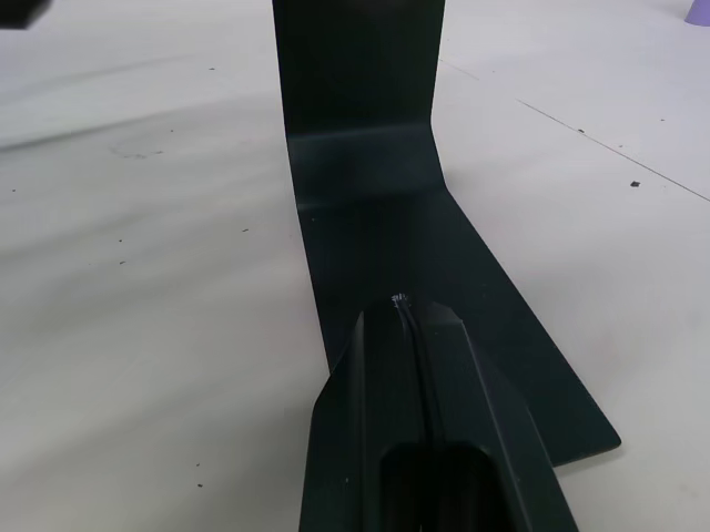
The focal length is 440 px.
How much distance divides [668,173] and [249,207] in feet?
0.531

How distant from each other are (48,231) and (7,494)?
0.084m

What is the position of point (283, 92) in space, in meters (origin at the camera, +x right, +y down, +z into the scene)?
(-0.022, -0.053, 0.131)

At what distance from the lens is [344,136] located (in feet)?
0.478

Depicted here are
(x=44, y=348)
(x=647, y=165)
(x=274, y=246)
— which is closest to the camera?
(x=44, y=348)

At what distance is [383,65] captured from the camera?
133mm

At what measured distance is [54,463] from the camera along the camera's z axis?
86mm

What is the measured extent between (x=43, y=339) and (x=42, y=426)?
2.5cm

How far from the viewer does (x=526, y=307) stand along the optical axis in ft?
0.384

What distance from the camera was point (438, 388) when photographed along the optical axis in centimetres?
6.3

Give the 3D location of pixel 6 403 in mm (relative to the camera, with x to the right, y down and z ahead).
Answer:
(-78, 31, 95)

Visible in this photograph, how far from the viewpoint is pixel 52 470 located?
85mm

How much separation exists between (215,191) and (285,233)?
0.035 m

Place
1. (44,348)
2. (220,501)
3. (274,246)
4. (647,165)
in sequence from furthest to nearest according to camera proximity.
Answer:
(647,165) > (274,246) > (44,348) > (220,501)

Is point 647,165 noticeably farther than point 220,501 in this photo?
Yes

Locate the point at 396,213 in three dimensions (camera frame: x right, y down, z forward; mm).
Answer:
(13, -17, 140)

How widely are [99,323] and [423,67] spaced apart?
0.120m

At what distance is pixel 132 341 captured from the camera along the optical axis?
0.107 metres

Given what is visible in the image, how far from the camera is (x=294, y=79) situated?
12.9 cm

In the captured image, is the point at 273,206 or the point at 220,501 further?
the point at 273,206

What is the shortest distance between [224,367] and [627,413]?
93 mm

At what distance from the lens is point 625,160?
0.571 ft

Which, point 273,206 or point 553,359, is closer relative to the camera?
point 553,359
